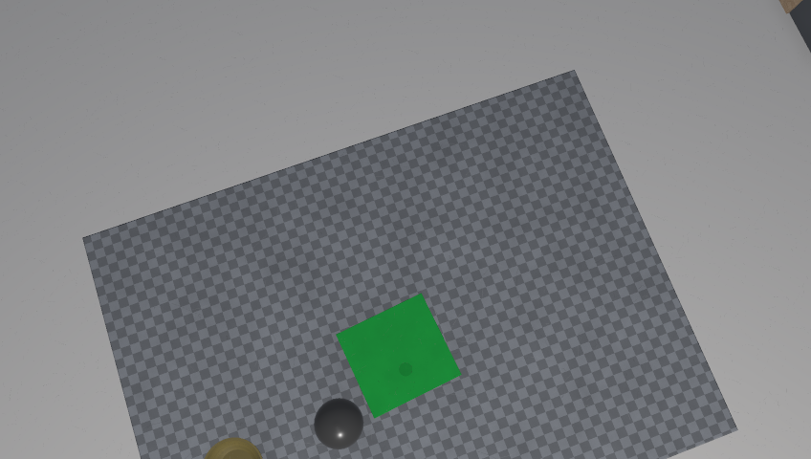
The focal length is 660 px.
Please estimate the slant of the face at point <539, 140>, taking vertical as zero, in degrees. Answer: about 90°
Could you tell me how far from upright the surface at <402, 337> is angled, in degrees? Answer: about 90°
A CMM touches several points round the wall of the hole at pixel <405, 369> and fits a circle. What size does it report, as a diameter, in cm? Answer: about 2 cm
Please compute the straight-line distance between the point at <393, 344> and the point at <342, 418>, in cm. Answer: about 13 cm
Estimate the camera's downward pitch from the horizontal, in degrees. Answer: about 77°
